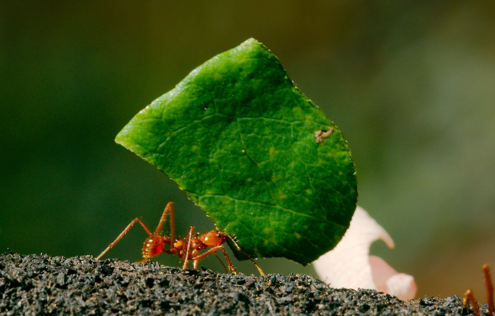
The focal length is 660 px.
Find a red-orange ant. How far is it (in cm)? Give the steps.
Position in the image: (182, 245)
Endpoints: (119, 234), (261, 268)
Size in pixels = sqrt((261 - 119)^2 + (268 - 234)^2) = 146 px
Physical size ≈ 1.3 cm
Distance from the camera = focal length * physical size / size in pixels = 660 * 1.3 / 146 = 5.9 cm
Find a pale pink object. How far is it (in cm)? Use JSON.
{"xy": [360, 261], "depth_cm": 6.5}
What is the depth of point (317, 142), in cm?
4.5
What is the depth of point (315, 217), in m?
0.047
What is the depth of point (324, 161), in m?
0.046
